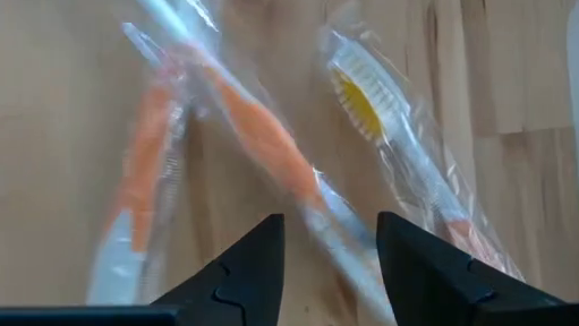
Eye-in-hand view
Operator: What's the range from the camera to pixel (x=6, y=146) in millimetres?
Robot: 111
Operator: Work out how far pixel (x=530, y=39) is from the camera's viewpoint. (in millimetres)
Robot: 117
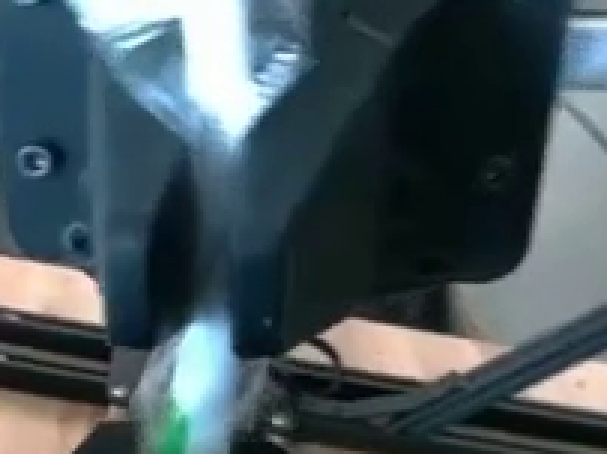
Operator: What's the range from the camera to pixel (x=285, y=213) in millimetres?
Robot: 80
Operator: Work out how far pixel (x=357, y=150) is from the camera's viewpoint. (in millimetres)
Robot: 96
